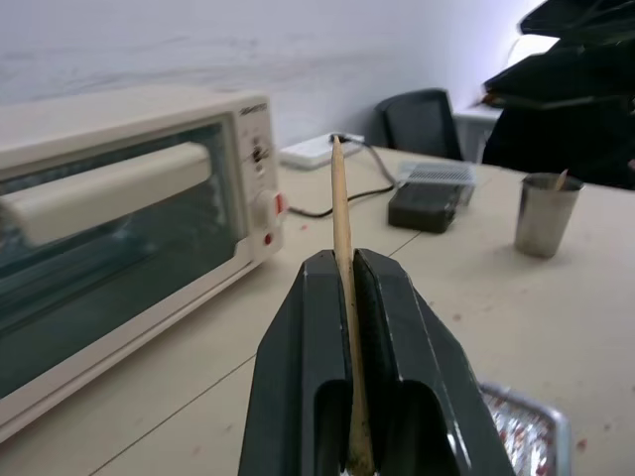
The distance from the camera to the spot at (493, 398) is twenty-seven centimetres.
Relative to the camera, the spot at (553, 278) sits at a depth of forty-one centimetres.
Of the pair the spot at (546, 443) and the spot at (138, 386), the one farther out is the spot at (138, 386).
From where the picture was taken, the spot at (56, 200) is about twenty-two centimetres away.
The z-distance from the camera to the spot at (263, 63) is seventy-six centimetres.
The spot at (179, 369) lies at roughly thirty-two centimetres from the camera.
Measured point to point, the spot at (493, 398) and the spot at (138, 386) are twenty-seven centimetres apart.
